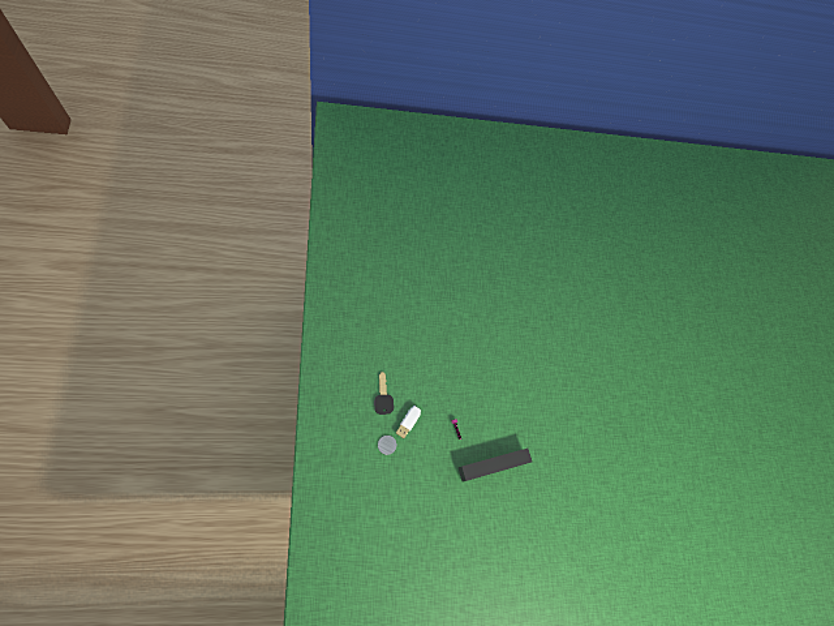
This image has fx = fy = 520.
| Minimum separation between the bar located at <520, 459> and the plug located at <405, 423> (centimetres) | 7.3 |
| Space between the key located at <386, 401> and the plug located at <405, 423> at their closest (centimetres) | 1.6 |
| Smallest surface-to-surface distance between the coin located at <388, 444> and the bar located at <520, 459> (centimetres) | 7.9 |
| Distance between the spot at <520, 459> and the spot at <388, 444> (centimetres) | 16.1 |
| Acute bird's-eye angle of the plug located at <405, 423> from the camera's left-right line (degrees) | 58 |
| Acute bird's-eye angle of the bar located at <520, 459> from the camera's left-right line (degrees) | 15 |
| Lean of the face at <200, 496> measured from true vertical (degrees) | 90 |
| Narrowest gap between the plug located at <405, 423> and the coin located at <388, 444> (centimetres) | 0.5 |
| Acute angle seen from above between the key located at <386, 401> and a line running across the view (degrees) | 86 |
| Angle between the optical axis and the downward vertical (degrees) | 23 |
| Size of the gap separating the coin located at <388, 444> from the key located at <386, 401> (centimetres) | 2.5 |
